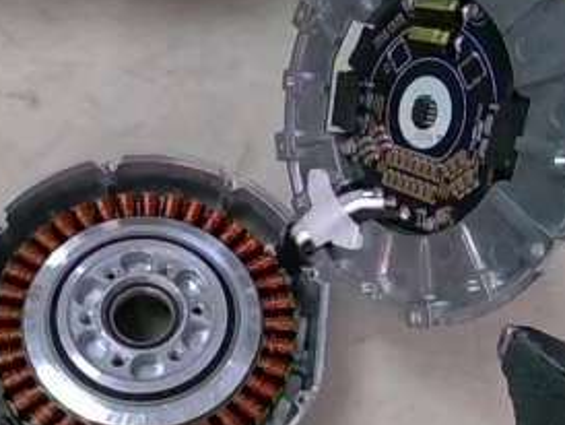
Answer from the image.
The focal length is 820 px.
The lid at [444, 143] is at a depth of 16.9 cm.
Relative to the camera, the spot at [242, 108] sits at a depth of 26.6 cm.
distance from the housing at [141, 339] to the lid at [444, 143] is roughly 8.1 cm
The estimated distance from the spot at [1, 250] to the spot at [93, 102] is 8.3 cm.
From the viewpoint of this photo, the housing at [141, 339] is 18.8 cm away.
The z-distance from the camera to the spot at [467, 46] is 16.5 cm.
Relative to the camera, the spot at [1, 250] sits at a depth of 19.2 cm.
